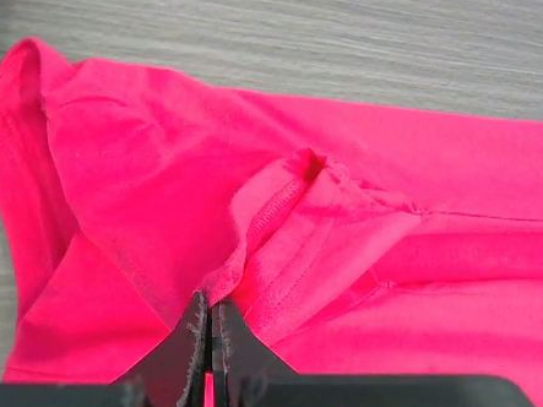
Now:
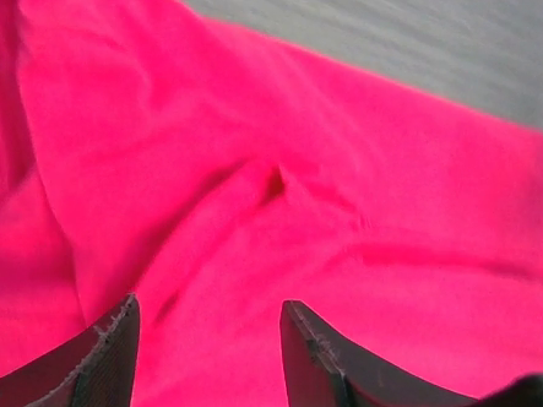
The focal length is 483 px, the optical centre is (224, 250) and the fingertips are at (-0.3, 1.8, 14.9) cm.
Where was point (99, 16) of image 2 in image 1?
[106, 87]
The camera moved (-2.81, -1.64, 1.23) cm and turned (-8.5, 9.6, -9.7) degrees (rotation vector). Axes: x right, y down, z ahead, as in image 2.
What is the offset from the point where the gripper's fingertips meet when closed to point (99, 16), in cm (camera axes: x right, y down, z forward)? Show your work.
In image 1: (106, 87)
Lens distortion: small
Corrected for the turn = (106, 87) rotated by (8.5, -9.6, 9.7) degrees = (44, -37)
Parallax in x = 44 - 99 = -55 px
Pixels from centre = 44 - 224 = -180 px
Depth = (focal length * move right - pixels from centre * move ahead) / parallax = (483 * (-2.81) - (-180) * 1.23) / (-55) = (-1357.23 - (-221.4)) / (-55) = -1135.83 / (-55) = 20.7 cm
Right of the camera = (x - centre x) * depth / focal length = (99 - 224) * 20.7 / 483 = -5.4 cm
Down from the camera = (y - centre y) * depth / focal length = (16 - 250) * 20.7 / 483 = -10.0 cm
From the fingertips = (right, down, depth) - fingertips = (-5.4, -10.0, 20.7) - (-0.3, 1.8, 14.9) = (-5.1, -11.8, 5.8) cm
Between the fingers? no
